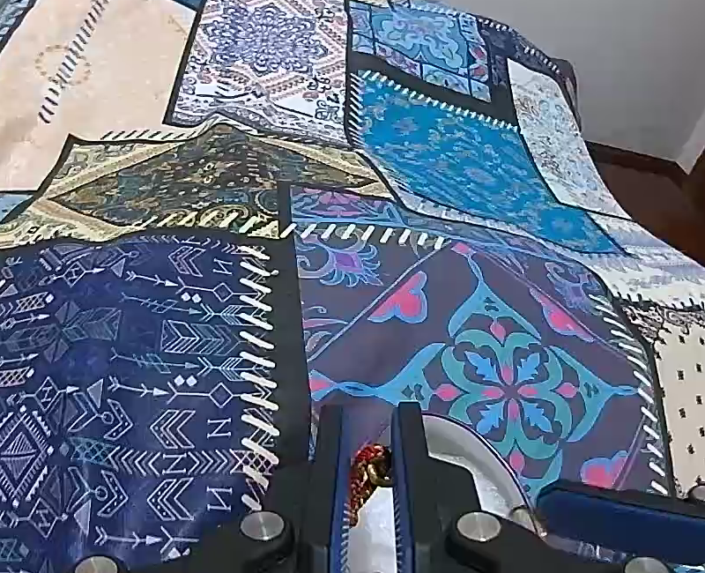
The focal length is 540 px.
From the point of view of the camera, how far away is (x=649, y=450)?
24.0cm

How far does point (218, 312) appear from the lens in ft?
0.716

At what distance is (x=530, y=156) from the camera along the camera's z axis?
593 mm

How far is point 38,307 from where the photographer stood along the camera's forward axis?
0.202 m

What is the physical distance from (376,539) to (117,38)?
479 mm

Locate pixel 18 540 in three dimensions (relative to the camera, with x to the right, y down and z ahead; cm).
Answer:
(-11.2, 8.4, 14.1)

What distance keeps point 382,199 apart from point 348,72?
287 millimetres

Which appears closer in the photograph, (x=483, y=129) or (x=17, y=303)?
(x=17, y=303)

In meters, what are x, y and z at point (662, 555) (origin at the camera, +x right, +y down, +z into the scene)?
(0.085, 0.075, 0.119)

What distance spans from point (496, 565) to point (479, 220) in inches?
12.36

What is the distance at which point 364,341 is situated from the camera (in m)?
0.225

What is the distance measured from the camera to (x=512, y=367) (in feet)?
0.778

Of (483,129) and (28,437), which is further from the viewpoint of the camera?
(483,129)

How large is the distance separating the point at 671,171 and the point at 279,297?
230.8 centimetres

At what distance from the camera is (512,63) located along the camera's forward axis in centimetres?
67.4

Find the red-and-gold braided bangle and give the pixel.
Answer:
(367, 465)

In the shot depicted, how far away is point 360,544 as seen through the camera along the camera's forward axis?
0.149m

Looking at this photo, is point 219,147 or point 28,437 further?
point 219,147
